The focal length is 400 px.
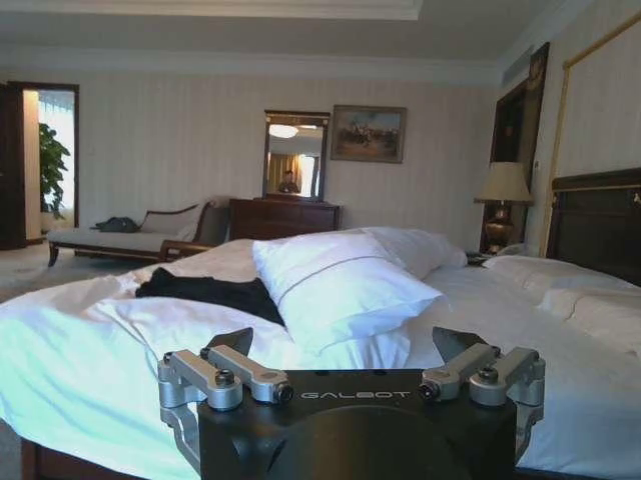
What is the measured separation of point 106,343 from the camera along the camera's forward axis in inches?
35.53

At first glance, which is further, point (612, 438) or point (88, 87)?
point (88, 87)

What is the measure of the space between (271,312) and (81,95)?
468.1 centimetres

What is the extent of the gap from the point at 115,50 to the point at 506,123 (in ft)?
13.943

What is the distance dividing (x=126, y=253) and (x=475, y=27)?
3.751m

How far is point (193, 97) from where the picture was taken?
435.1cm

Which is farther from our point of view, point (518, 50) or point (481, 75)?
point (481, 75)

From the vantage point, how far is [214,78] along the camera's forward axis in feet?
14.120

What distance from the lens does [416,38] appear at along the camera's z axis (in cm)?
353.0

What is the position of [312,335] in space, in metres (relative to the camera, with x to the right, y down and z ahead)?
(-0.017, 0.200, 0.873)

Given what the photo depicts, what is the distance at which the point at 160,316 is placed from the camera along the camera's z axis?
38.87 inches

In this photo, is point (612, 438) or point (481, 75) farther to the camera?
point (481, 75)

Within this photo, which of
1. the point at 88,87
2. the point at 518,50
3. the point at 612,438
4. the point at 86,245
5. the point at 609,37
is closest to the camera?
the point at 612,438

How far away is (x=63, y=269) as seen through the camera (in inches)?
152.97

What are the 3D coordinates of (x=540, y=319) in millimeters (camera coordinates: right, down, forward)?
(765, 262, 1371)

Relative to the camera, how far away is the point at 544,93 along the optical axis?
2.912 m

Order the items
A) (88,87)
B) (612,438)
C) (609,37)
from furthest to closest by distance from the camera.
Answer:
(88,87)
(609,37)
(612,438)

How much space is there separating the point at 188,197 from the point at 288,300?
12.610ft

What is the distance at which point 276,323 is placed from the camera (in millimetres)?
1023

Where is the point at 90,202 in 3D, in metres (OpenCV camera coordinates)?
(-2.680, -0.491, 4.594)

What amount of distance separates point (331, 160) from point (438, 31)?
1.568 metres

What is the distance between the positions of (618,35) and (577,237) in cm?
107.5

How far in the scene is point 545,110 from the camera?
2864 mm
